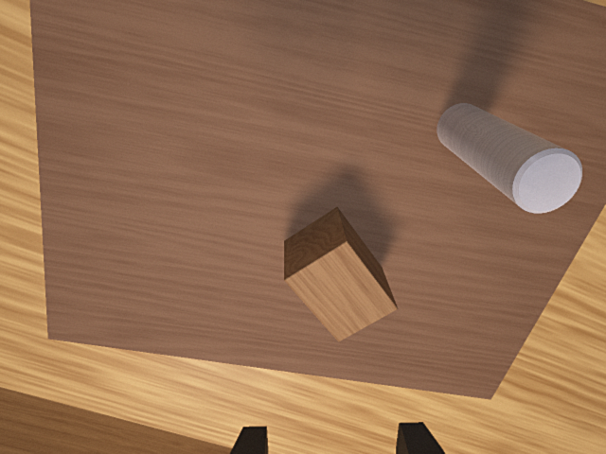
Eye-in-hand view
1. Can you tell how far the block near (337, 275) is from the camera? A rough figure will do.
About 8 inches from the camera.
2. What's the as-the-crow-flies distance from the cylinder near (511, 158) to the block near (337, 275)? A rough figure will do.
~4 inches
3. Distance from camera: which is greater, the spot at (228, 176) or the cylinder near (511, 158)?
the spot at (228, 176)
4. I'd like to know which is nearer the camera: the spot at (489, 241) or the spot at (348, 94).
That would be the spot at (348, 94).
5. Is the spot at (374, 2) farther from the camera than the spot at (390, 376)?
no
